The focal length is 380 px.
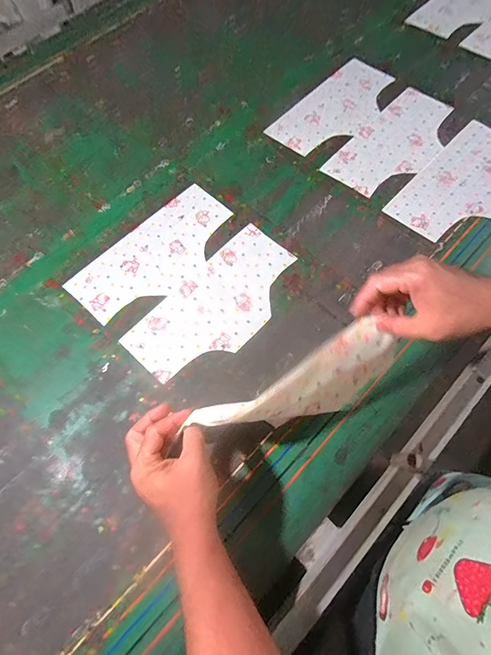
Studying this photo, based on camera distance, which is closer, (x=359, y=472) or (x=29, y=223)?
(x=359, y=472)

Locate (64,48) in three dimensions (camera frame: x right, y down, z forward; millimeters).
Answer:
(-472, -727, 979)

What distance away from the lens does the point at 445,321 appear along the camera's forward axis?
38.2 cm

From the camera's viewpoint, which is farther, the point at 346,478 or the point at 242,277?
the point at 242,277

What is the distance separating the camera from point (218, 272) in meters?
0.653

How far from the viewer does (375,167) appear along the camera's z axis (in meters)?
0.732

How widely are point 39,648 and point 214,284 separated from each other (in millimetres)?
537

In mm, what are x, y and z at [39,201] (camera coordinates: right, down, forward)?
(-411, -251, 748)

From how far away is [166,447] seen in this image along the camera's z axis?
1.519 feet

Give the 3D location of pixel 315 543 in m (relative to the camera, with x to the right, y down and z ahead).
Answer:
(0.092, 0.282, 0.489)

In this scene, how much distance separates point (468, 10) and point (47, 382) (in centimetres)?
128.9

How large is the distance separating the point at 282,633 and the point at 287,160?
0.763 m

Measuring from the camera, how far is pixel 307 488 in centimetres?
51.5

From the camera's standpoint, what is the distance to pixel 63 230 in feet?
2.340

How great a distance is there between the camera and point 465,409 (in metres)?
0.551

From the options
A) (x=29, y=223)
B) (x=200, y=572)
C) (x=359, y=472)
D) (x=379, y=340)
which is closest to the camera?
(x=200, y=572)

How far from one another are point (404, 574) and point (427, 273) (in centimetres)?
31.5

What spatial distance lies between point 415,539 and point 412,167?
0.642 metres

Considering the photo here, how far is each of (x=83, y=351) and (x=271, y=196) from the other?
43.9 centimetres

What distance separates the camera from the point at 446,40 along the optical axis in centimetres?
89.2

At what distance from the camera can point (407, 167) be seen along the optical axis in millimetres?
727

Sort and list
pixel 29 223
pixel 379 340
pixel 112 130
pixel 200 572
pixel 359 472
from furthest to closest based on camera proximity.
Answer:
pixel 112 130
pixel 29 223
pixel 359 472
pixel 379 340
pixel 200 572
